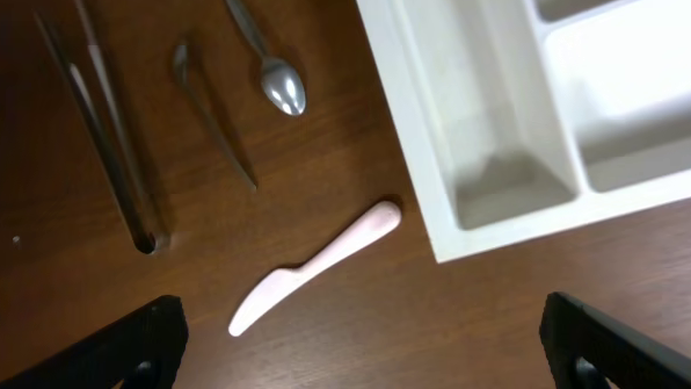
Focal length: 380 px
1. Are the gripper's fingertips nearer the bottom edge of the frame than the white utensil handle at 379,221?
yes
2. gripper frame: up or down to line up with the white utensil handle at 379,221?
down
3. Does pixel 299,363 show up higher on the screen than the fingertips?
no
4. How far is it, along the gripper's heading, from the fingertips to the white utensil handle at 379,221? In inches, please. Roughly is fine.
7 inches
